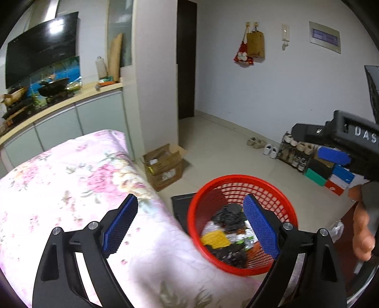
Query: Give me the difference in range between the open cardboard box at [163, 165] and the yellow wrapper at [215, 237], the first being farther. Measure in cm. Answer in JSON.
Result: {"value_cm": 78}
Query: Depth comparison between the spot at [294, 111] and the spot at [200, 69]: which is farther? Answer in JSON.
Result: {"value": "spot at [200, 69]"}
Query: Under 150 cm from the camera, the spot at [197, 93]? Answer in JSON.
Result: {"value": false}
